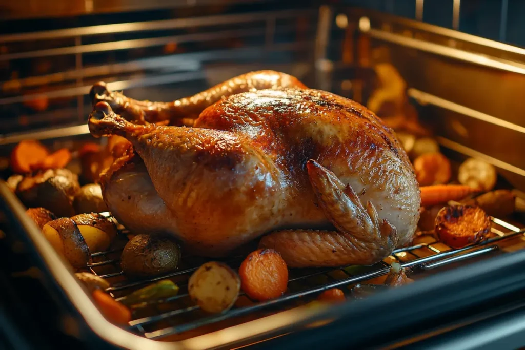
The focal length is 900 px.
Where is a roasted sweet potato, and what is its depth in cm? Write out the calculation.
Pixel: (461, 225)
Edges: (435, 227), (489, 223)
Span in pixels = √((489 − 435)² + (227 − 223)²) = 54 px
Real span ≈ 5.2 cm
Depth = focal length × real span / span in pixels = 900 × 5.2 / 54 = 86.7 cm
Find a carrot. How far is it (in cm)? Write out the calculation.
Pixel: (444, 193)
Edges: (421, 197), (478, 189)
Span in pixels = √((478 − 421)² + (197 − 189)²) = 58 px
Real span ≈ 5.9 cm
Depth = focal length × real span / span in pixels = 900 × 5.9 / 58 = 91.6 cm
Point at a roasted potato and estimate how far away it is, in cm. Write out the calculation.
Pixel: (49, 191)
Edges: (16, 189), (75, 192)
Span in pixels = √((75 − 16)² + (192 − 189)²) = 59 px
Real span ≈ 5.9 cm
Depth = focal length × real span / span in pixels = 900 × 5.9 / 59 = 90.0 cm
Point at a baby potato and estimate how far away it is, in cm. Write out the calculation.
Pixel: (149, 256)
Edges: (120, 259), (180, 252)
Span in pixels = √((180 − 120)² + (259 − 252)²) = 60 px
Real span ≈ 5.2 cm
Depth = focal length × real span / span in pixels = 900 × 5.2 / 60 = 78.0 cm
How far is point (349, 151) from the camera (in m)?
0.79
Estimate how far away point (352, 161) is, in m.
0.79
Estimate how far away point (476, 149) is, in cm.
104.3
